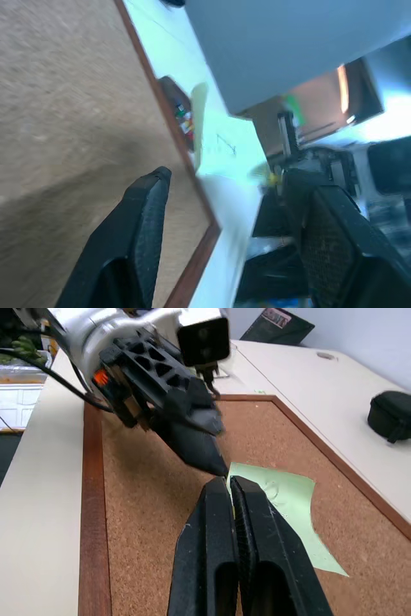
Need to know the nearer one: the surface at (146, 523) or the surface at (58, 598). The surface at (58, 598)
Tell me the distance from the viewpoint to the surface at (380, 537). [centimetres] Roughly 22.7 centimetres
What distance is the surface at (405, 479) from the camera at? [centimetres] Roughly 33.8 centimetres
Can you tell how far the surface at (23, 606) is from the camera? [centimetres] Roughly 14.3 centimetres
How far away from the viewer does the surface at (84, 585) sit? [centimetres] Roughly 15.1 centimetres
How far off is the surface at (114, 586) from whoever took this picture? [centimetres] Roughly 15.4 centimetres
